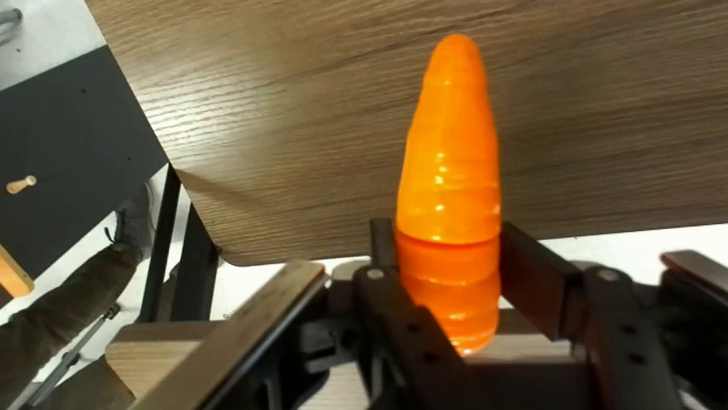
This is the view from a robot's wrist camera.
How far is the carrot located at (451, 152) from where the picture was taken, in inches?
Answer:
About 5.4 in from the camera.
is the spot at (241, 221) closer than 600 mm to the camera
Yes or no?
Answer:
yes
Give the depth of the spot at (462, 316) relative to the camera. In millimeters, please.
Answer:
Around 143 mm.
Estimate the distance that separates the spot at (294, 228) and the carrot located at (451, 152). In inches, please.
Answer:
roughly 10.0 in
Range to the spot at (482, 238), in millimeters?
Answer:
About 141 mm from the camera.
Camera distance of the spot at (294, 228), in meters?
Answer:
Maybe 0.377 m.
